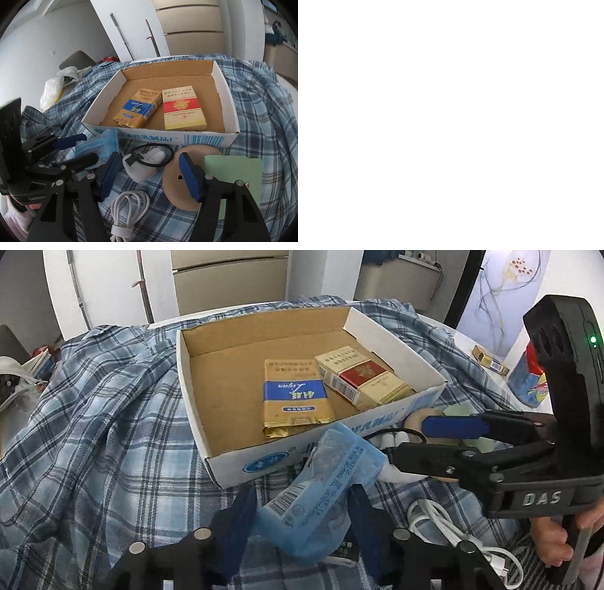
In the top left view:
shallower of point (120, 85) and the gold-and-blue packet seen at (137, 110): gold-and-blue packet seen at (137, 110)
viewer distance to point (84, 97) (metres): 0.311
dist the gold-and-blue packet seen at (137, 110) to the box seen at (167, 137) (metres): 0.076
the white soft wad seen at (141, 168) depth from viewpoint (metres): 0.117
Euclidean distance the red-and-white cigarette pack seen at (183, 108) to the tan round puff seen at (171, 186) (metres): 0.106
camera depth of the tan round puff seen at (171, 186) (metres): 0.110
the red-and-white cigarette pack seen at (183, 108) range from camera (metres): 0.158
the white soft wad seen at (141, 168) distance from point (151, 147) (metres): 0.052
